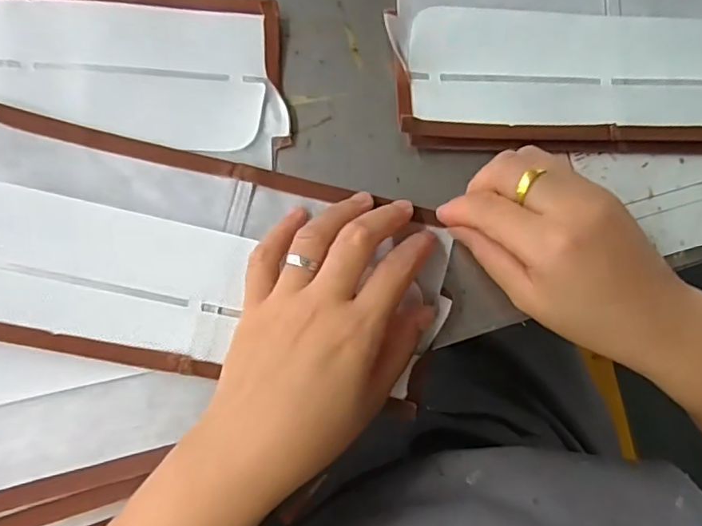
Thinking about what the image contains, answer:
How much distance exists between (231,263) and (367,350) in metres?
0.086

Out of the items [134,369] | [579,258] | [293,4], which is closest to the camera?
[579,258]

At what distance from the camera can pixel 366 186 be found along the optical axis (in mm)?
288

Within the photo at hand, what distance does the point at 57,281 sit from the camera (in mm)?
277

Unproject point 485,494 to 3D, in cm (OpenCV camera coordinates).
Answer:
(5.7, 9.8, 22.1)

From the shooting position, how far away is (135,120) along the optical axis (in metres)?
0.292

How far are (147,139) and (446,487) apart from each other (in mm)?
220

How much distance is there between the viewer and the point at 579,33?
29.2cm

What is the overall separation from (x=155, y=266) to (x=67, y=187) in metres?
0.054

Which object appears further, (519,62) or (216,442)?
(519,62)

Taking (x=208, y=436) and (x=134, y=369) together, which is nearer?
(x=208, y=436)

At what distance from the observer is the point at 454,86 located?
0.288 m

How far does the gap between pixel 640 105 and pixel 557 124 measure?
0.050 meters

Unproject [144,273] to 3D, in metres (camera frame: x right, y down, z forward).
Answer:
(-0.095, 0.006, 0.278)

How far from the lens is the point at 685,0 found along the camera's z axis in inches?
11.65

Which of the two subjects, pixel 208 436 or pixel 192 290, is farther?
pixel 192 290

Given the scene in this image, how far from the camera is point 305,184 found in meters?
0.289

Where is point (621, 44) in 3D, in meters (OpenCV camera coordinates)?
(0.150, -0.121, 0.293)

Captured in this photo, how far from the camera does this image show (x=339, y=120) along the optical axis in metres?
0.294

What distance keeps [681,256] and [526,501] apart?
0.167 meters

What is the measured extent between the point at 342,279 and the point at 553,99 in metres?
0.154

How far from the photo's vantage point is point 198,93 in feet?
0.964

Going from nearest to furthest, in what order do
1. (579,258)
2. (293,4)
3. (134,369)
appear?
(579,258), (134,369), (293,4)
